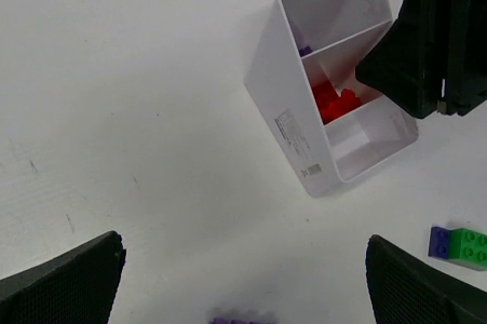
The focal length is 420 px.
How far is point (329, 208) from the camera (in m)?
0.416
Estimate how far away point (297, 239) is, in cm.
40.1
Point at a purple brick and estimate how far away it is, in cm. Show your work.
Location: (438, 246)
Edge pixels: (438, 258), (441, 226)
Size in pixels = √((441 − 438)² + (258 − 226)²) = 32 px
Actual size ≈ 3.2 cm
Distance from the camera = focal length × actual size ÷ size in pixels = 420 × 3.2 ÷ 32 = 42.0 cm
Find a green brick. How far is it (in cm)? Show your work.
Location: (470, 246)
Edge pixels: (469, 266), (474, 231)
Size in pixels = √((474 − 469)² + (266 − 231)²) = 35 px
Actual size ≈ 3.5 cm
Distance from the camera = focal length × actual size ÷ size in pixels = 420 × 3.5 ÷ 35 = 42.0 cm
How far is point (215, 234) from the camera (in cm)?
38.3
